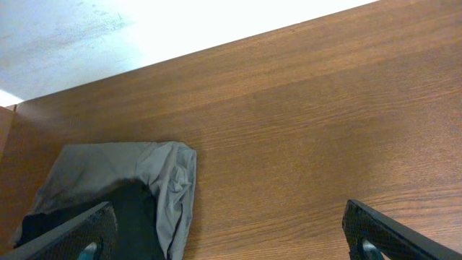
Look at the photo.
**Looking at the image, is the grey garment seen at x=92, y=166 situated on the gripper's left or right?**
left

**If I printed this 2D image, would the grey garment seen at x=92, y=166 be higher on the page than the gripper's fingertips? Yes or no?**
yes

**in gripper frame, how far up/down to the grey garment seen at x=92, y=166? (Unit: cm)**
down: 17.9 centimetres

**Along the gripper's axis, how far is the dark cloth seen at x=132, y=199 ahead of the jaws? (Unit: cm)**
roughly 21.1 centimetres

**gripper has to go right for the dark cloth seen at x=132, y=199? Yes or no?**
no

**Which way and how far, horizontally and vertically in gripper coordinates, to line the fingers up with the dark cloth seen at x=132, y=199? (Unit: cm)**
left: 15.6 centimetres / down: 18.7 centimetres

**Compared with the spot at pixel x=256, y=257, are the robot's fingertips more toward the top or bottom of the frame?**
top

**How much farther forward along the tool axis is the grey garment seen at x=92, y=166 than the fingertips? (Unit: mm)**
roughly 289 millimetres

